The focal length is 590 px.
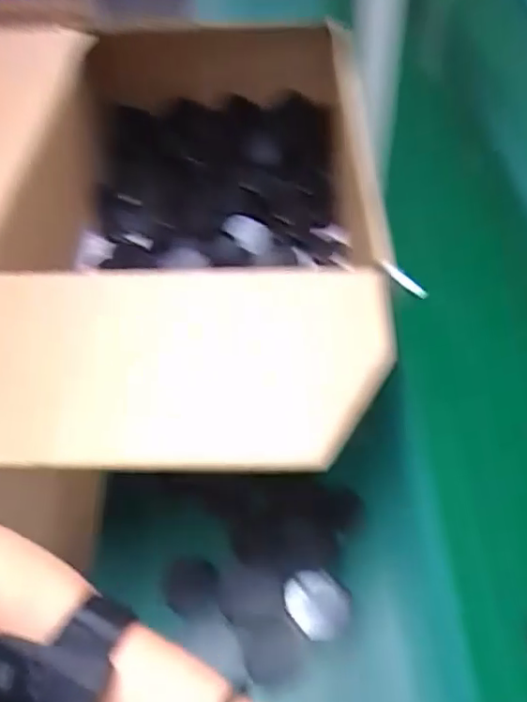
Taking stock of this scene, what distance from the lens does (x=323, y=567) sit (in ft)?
1.871

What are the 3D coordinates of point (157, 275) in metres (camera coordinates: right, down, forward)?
(-0.097, -0.070, 0.544)

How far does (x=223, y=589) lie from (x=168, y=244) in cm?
51.2

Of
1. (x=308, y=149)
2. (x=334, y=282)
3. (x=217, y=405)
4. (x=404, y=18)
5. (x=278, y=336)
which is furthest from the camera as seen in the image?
(x=404, y=18)

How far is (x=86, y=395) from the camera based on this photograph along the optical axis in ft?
2.277

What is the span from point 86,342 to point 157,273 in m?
0.143

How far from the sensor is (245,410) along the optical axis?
71.3 centimetres

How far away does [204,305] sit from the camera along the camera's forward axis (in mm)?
585

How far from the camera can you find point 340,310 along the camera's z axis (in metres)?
0.572

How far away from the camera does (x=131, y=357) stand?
65.3 centimetres

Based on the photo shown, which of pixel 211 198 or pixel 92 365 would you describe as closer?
pixel 92 365

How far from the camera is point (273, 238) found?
85.0 centimetres

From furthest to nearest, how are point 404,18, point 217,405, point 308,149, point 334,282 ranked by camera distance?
point 404,18 > point 308,149 > point 217,405 > point 334,282

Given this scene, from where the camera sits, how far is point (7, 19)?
2.057 m

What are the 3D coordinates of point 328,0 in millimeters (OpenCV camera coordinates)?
(187, -1013, 1670)

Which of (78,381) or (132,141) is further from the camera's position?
(132,141)

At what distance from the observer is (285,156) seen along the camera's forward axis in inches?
34.97

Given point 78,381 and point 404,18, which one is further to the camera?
point 404,18

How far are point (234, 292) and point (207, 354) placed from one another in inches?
4.37

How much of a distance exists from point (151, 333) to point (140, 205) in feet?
1.236

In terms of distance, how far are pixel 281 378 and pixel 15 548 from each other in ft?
1.156

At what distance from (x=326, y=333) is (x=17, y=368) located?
0.340 meters

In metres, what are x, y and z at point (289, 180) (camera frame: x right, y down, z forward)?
(0.040, -0.264, 0.908)
